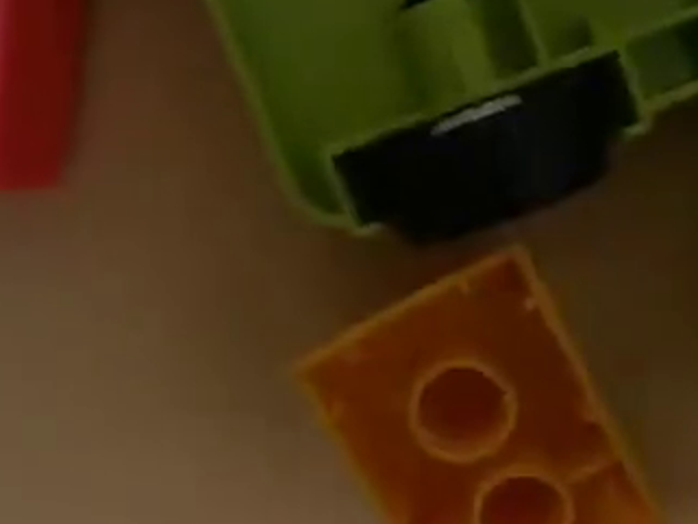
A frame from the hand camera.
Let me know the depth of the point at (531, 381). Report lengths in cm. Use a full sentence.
Along the camera's viewing axis, the point at (531, 381) is 10.6 cm out.
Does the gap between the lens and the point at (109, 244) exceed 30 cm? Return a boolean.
false
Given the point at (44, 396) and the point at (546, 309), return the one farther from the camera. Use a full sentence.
Of the two, the point at (44, 396) and the point at (546, 309), the farther is the point at (44, 396).
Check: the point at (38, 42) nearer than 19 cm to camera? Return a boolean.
true
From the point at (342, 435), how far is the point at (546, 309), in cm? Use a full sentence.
Going straight from the point at (342, 435) to the point at (546, 309) covers 3.0 cm.
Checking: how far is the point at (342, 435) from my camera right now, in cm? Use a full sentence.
The z-distance from the camera to the point at (342, 435) is 10.5 cm.
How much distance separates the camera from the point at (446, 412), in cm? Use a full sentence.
The distance from the camera to the point at (446, 412) is 10.8 cm.
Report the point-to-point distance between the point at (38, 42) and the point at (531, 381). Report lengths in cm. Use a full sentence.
As the crow flies, the point at (38, 42) to the point at (531, 381) is 7.2 cm.
